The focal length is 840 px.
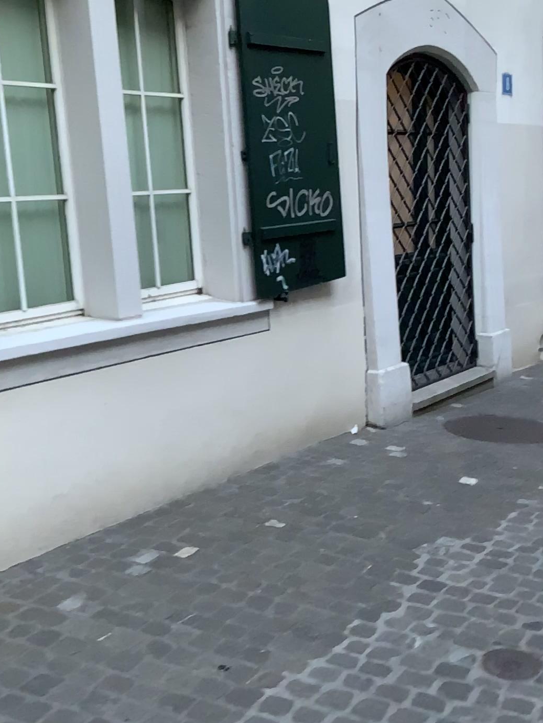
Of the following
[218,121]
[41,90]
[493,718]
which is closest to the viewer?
[493,718]

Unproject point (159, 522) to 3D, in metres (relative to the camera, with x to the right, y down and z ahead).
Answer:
(-0.50, 0.72, 3.78)

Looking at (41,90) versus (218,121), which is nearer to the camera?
(41,90)

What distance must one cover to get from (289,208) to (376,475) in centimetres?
150

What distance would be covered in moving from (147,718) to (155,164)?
9.25 feet

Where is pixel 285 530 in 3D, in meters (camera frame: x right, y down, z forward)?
(0.06, 0.72, 3.67)

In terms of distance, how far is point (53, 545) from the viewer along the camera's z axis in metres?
3.52

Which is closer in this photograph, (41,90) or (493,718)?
(493,718)

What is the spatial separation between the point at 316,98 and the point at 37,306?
6.56 feet

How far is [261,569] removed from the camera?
327cm

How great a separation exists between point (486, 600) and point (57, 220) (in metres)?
2.45

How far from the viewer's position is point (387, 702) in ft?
7.85

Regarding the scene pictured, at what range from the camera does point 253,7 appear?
14.0 feet

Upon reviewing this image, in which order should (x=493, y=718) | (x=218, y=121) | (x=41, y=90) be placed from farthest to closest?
(x=218, y=121) > (x=41, y=90) > (x=493, y=718)

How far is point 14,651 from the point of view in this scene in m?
2.68

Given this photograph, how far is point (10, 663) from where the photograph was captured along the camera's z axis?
261 cm

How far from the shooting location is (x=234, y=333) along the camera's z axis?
14.4ft

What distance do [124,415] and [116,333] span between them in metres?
0.38

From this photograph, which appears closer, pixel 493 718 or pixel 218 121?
pixel 493 718

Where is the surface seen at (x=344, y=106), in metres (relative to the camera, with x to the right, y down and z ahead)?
(0.43, -1.52, 4.90)

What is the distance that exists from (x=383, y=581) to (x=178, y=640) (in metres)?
0.82

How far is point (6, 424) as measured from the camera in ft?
10.9

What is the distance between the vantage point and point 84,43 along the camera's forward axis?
3601mm
